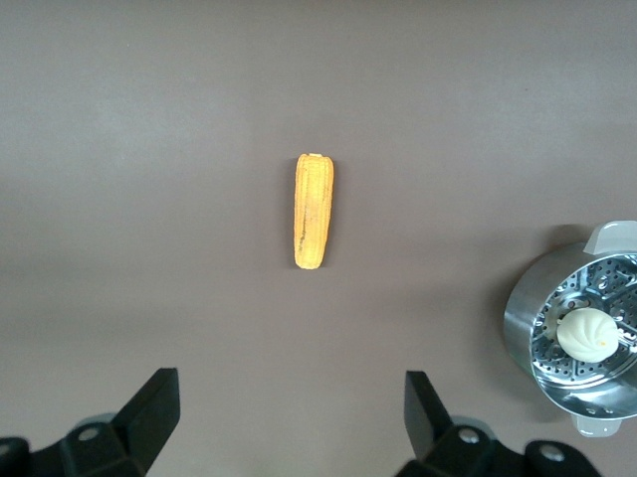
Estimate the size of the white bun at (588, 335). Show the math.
Physical span ≈ 7.8 cm
Opposite edges: (569, 355), (608, 316)
Apparent span = √((608 − 569)² + (355 − 316)²) = 55 px
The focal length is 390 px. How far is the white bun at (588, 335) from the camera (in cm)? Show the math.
Depth = focal length × physical span / apparent span = 390 × 7.8 / 55 = 55.3 cm
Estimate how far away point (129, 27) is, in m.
0.499
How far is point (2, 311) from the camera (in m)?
0.571
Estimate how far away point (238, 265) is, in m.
0.562
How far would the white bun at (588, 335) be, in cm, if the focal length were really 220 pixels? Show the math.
Depth = focal length × physical span / apparent span = 220 × 7.8 / 55 = 31.2 cm
